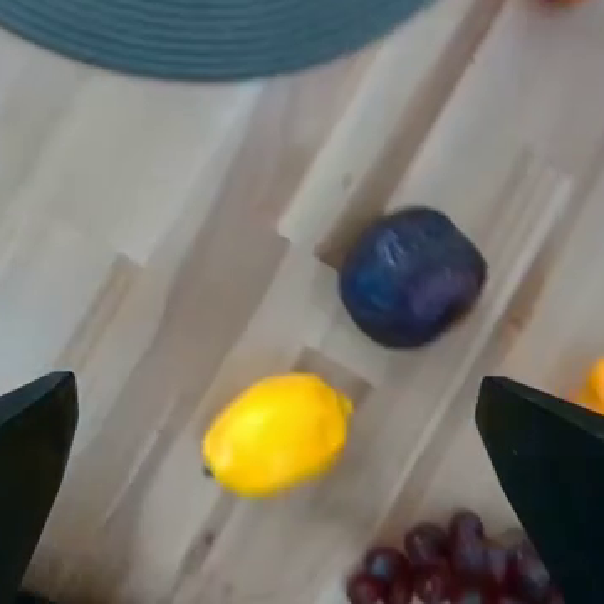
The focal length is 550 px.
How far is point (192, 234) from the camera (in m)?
0.25
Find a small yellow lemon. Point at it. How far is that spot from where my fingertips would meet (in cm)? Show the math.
Where the fingertips would meet: pixel (290, 401), depth ≈ 11.0 cm
Small yellow lemon: pixel (274, 435), depth ≈ 22.8 cm
Forward = object depth - fingertip depth = 22.8 - 11.0 = 11.8 cm
Right of the fingertips ≈ 0.4 cm
Down from the fingertips ≈ 3.5 cm
Total distance = √(forward² + right² + down²) = √(11.8² + 0.4² + 3.5²) = 12.3 cm
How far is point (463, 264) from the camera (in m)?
0.23
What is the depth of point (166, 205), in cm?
25.1
